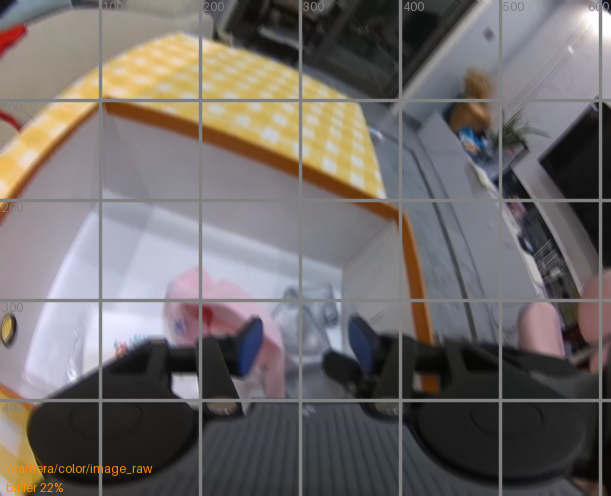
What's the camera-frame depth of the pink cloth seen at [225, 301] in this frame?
Around 7.1 inches.
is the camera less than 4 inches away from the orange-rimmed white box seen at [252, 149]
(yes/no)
No.
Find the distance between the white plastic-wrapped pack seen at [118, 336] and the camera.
Around 6.8 inches.
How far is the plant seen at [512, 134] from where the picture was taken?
Around 57.7 inches.
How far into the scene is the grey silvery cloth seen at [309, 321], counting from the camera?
Around 10.1 inches.
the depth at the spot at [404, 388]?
Around 2.6 inches.
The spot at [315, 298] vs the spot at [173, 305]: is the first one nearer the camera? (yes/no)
No.
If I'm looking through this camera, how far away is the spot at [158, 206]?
Around 10.4 inches.
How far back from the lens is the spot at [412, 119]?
Around 92.4 inches.
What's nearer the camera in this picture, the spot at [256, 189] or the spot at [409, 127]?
The spot at [256, 189].
